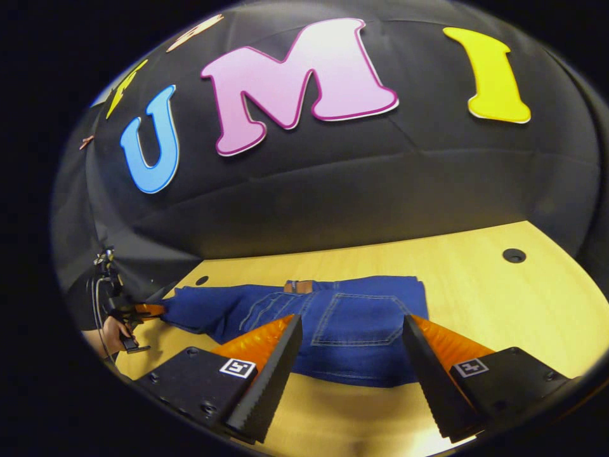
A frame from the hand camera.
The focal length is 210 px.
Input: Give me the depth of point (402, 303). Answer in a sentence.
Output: Point (402, 303) sits about 24.8 centimeters away.
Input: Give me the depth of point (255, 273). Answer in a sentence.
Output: Point (255, 273) sits about 55.3 centimeters away.
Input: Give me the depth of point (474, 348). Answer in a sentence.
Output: Point (474, 348) sits about 6.3 centimeters away.
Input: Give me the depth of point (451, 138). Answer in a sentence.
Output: Point (451, 138) sits about 27.7 centimeters away.
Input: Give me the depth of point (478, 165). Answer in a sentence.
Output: Point (478, 165) sits about 28.6 centimeters away.
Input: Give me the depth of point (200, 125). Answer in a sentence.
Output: Point (200, 125) sits about 36.0 centimeters away.
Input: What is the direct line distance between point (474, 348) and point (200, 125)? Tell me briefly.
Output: Around 55.0 centimeters.
